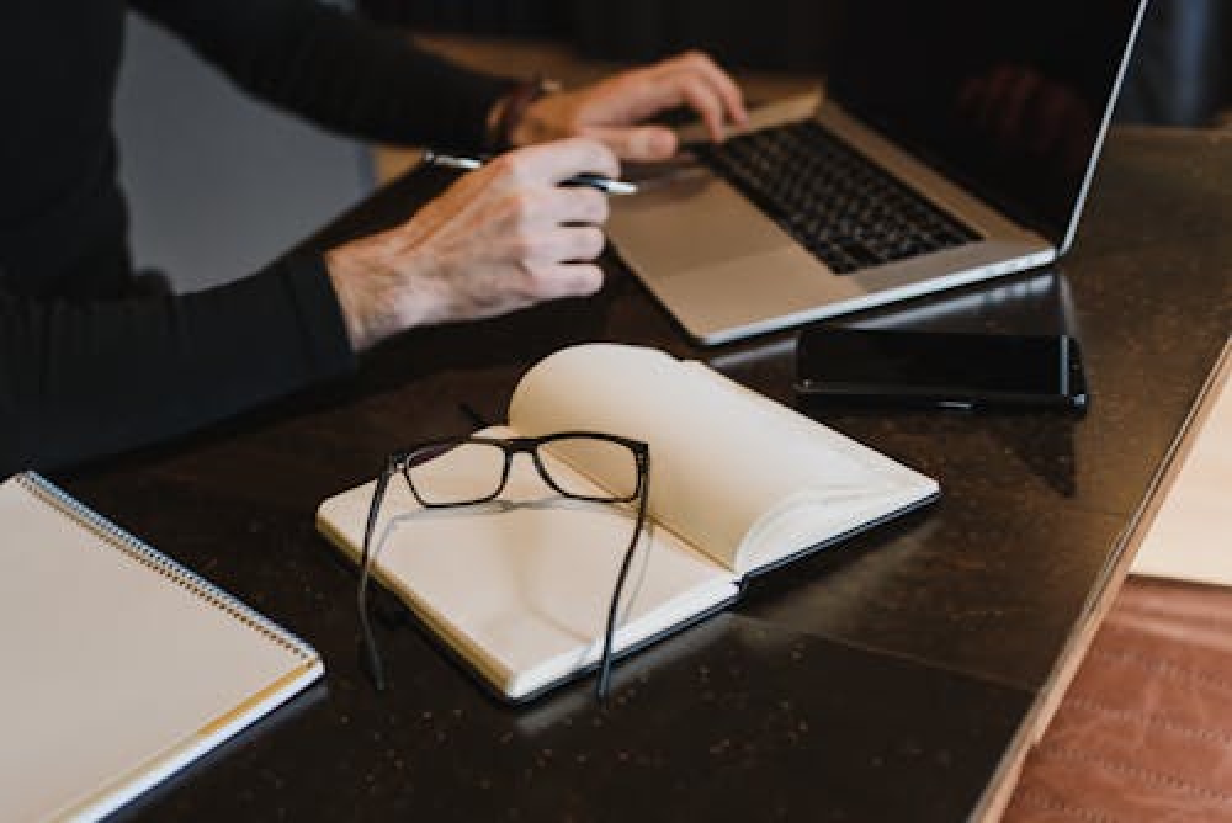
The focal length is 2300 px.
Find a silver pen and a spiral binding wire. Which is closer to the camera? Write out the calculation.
Silver pen: pixel (572, 181), depth ~ 131.8 cm
Spiral binding wire: pixel (158, 563), depth ~ 108.5 cm
Compare the depths: 108.5 < 131.8
Answer: spiral binding wire
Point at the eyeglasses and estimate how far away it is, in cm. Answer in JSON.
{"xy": [494, 481], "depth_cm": 111.7}
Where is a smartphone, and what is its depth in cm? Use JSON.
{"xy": [940, 368], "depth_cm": 120.3}
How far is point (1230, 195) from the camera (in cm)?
142.2
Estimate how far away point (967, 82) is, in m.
1.44
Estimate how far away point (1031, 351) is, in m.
1.21
